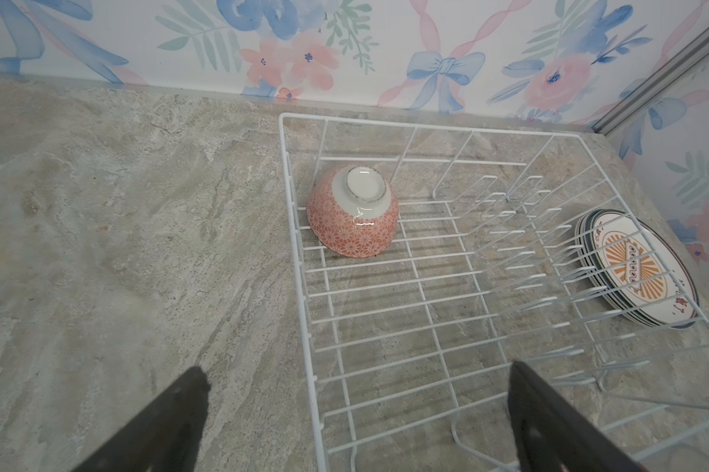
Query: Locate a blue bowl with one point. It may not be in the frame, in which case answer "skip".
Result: skip
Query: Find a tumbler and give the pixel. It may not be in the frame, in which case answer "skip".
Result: skip
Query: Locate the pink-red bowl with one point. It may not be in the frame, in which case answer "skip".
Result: <352, 211>
